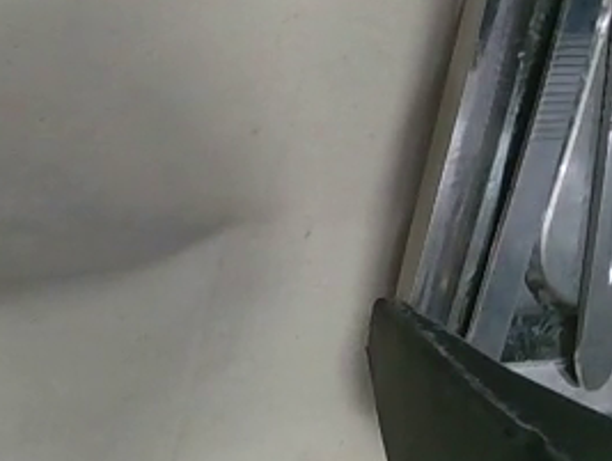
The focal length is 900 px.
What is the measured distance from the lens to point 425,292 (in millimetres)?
193

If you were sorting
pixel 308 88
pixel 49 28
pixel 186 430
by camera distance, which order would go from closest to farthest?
pixel 49 28, pixel 308 88, pixel 186 430

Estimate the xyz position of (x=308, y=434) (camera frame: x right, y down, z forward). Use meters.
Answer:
(0.000, 0.045, 0.203)

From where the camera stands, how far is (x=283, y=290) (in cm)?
18.2

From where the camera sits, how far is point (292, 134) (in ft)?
0.549

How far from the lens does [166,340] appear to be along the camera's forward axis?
0.577 feet

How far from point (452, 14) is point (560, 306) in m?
0.078

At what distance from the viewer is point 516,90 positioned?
0.594 ft

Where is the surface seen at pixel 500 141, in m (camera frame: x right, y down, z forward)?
(0.039, -0.018, 0.185)

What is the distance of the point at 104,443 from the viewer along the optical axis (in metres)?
0.181

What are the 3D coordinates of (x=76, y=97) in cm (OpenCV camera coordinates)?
(-3.9, -2.2, 14.7)

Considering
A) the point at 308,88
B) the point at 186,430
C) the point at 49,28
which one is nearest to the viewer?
the point at 49,28

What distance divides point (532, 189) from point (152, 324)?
0.275 feet

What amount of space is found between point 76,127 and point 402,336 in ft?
0.211

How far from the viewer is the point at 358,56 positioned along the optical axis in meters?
0.166

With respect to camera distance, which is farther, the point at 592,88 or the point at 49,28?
the point at 592,88

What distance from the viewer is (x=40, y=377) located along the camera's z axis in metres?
0.168

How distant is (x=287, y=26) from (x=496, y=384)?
3.02 inches

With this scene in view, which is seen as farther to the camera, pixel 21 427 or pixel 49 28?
pixel 21 427

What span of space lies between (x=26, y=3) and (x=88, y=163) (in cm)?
3.0

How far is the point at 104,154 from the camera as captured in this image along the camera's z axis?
153mm

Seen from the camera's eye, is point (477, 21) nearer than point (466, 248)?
Yes

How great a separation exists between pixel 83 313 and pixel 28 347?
12 mm
